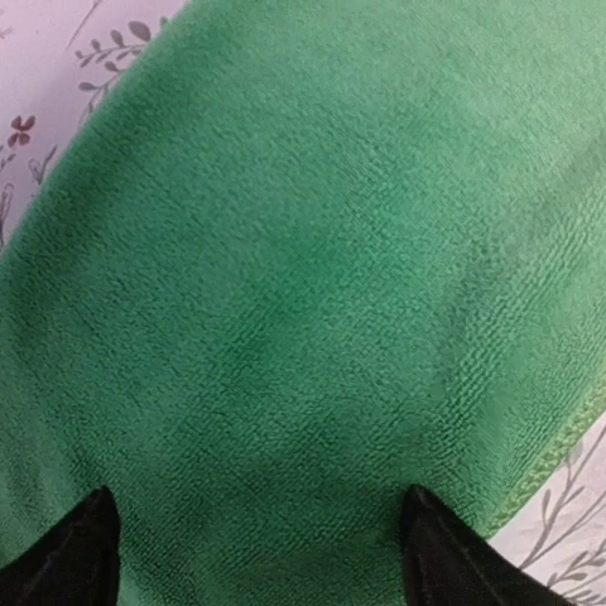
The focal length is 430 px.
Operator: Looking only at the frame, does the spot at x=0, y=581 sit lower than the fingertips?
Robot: Yes.
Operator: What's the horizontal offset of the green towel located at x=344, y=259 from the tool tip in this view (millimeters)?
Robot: Should be 18 mm to the right.
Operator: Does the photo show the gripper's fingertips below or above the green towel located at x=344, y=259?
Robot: In the photo, the gripper's fingertips are below the green towel located at x=344, y=259.
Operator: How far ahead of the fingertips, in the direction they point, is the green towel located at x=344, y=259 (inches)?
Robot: Around 1.1 in forward.
